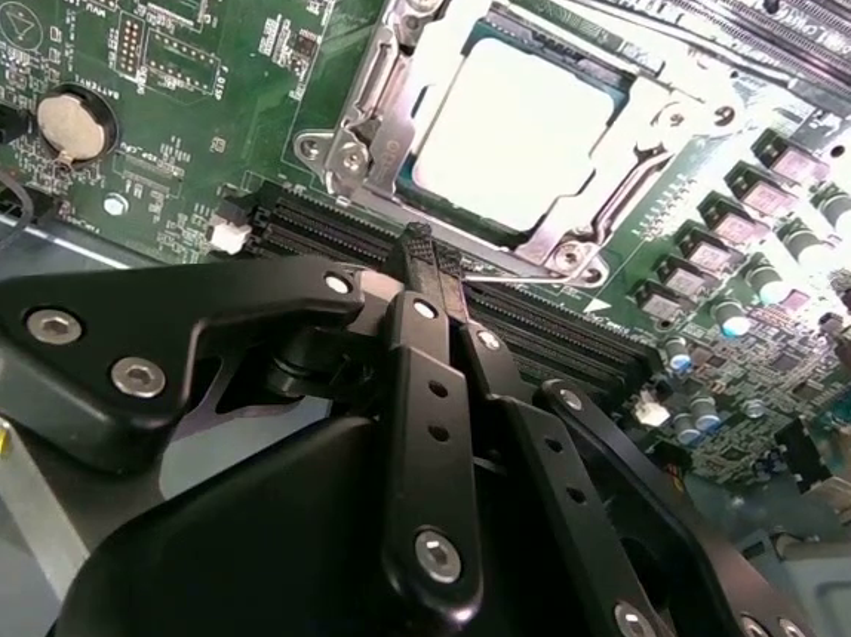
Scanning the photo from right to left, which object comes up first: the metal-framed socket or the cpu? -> The cpu
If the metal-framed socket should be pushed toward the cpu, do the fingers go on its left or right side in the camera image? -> Left
